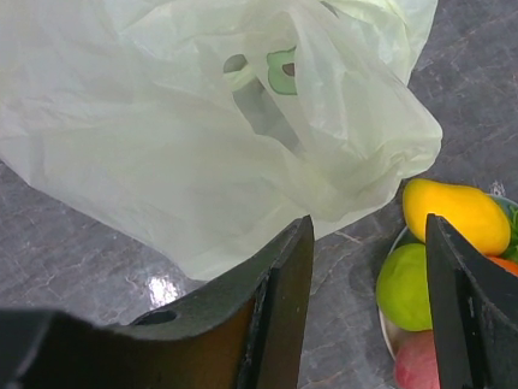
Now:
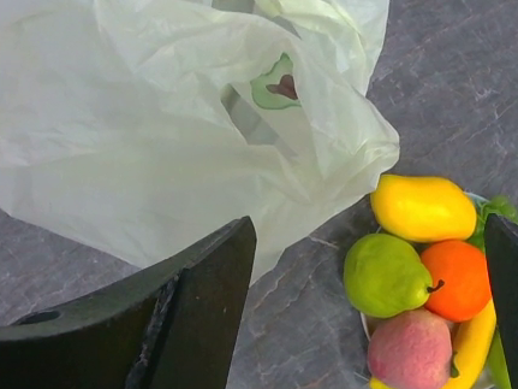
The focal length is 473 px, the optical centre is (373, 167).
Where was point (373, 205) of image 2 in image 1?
[402, 204]
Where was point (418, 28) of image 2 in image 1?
[464, 18]
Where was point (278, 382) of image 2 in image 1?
hidden
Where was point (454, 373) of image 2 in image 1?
hidden
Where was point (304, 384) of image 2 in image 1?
[316, 380]
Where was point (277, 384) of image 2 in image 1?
hidden
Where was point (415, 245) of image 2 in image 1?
hidden
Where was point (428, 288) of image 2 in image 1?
hidden
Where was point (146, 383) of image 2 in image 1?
on the gripper
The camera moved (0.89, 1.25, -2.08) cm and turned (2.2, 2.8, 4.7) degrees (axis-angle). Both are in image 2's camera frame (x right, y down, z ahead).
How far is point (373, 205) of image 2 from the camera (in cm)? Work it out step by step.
Match in image 1: (402, 204)
Lens distortion: small
With the camera's turn undone = (402, 204) rotated by (-2.2, -2.8, -4.7) degrees = (383, 221)
Parallax in y = 221 − 205 = 16 px
Pixels from centre = 221 − 167 = 54 px
Depth = (focal length × move down − pixels from centre × move ahead) / parallax = (473 × 1.25 − 54 × (-2.08)) / 16 = (591.25 − (-112.32)) / 16 = 703.57 / 16 = 44.0 cm
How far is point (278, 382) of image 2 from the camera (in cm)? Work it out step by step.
Match in image 1: hidden, so can't triangulate
Estimated depth ≈ 42.8 cm
